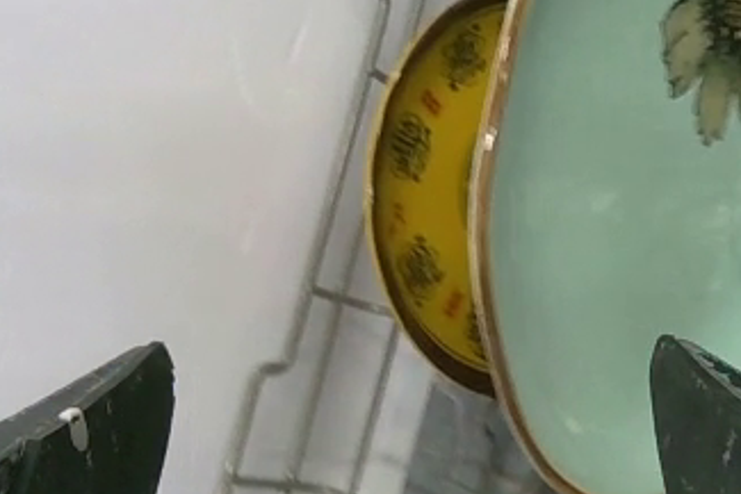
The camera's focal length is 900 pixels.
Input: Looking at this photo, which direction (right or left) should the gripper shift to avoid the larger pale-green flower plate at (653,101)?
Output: left
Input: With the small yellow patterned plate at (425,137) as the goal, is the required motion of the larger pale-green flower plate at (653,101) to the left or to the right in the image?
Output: left
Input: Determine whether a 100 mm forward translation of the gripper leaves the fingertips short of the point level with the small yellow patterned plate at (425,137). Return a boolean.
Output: true
